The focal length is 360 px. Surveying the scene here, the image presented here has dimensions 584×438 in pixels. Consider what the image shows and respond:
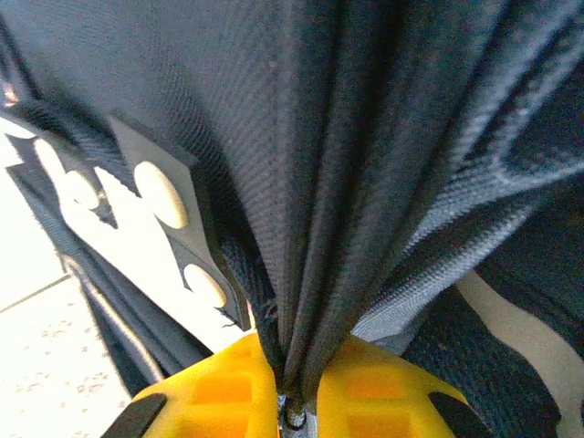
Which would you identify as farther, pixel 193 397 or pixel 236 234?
pixel 236 234

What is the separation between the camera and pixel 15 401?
21.51 inches

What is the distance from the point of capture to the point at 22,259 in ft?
1.782

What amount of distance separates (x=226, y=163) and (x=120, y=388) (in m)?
0.661

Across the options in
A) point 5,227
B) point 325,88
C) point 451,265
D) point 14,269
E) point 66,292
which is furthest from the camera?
point 66,292

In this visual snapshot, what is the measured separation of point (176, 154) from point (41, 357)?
69.3 cm

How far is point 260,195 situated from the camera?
70mm

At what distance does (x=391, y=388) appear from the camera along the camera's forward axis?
6.7 centimetres

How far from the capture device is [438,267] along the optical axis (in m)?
0.072

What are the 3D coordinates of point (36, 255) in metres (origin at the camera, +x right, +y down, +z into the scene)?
(-0.407, 0.058, 0.560)

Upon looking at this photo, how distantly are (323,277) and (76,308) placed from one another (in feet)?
2.351

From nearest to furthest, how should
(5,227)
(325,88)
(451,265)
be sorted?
(325,88)
(451,265)
(5,227)

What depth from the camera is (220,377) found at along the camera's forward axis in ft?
0.234

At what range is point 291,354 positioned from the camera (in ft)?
0.243

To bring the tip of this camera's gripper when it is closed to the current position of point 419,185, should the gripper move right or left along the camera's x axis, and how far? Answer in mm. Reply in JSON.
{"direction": "right", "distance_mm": 18}

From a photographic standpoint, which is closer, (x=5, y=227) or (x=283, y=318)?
(x=283, y=318)

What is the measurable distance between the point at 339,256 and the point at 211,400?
0.038m

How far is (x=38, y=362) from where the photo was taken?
0.580 meters

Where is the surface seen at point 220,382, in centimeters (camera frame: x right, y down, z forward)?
(-1.5, 3.3, 7.1)

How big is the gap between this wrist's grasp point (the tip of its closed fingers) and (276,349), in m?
0.018

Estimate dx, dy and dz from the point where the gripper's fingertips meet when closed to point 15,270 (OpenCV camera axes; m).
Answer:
(-0.435, 0.045, 0.458)

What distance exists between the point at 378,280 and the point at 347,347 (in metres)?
0.027

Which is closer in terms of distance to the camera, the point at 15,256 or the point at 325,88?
the point at 325,88

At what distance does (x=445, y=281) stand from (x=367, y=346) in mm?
23

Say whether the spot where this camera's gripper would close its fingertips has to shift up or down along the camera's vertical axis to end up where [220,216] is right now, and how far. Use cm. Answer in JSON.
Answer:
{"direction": "up", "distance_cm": 3.6}

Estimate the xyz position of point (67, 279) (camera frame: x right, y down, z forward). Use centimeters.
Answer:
(-42.1, 11.3, 66.0)

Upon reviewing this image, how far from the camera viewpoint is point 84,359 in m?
0.604
